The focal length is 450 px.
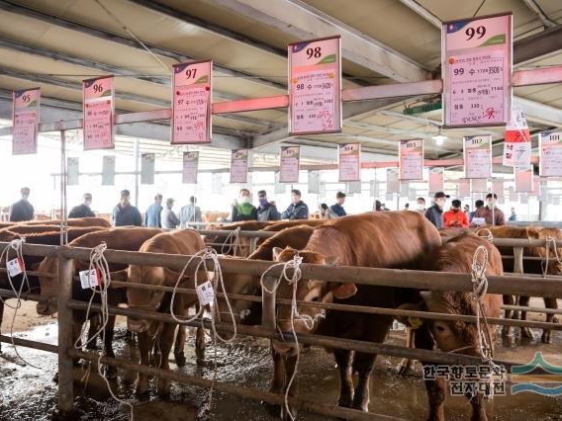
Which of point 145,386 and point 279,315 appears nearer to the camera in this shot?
point 279,315

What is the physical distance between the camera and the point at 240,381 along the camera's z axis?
15.7 feet

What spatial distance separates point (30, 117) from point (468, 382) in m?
8.03

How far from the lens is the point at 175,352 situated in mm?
5379

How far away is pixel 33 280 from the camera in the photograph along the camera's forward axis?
5522mm

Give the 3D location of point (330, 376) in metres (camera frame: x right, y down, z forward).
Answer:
(0.56, 1.86, 5.02)

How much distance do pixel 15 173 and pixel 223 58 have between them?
1865cm

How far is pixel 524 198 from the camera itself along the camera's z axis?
22.4 m

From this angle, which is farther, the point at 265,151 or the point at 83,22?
the point at 265,151

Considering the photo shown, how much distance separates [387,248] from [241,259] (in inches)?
79.0

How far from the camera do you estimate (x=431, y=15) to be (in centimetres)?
714

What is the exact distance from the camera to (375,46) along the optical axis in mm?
8224

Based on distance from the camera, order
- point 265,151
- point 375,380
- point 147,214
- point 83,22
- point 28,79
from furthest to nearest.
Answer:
point 265,151, point 147,214, point 28,79, point 83,22, point 375,380

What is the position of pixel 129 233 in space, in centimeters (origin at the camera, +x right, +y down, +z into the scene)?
(-197, 30, 574)

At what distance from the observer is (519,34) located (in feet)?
28.0

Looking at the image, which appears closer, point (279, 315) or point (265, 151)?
point (279, 315)

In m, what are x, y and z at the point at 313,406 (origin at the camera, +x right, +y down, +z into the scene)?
(0.19, 1.16, 2.63)

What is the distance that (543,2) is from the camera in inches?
286

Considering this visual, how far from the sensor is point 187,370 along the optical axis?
17.0 feet

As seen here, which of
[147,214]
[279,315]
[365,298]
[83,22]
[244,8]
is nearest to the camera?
[279,315]

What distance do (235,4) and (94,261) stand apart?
396 cm

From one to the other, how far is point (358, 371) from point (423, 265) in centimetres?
114

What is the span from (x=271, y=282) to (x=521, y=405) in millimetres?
3014
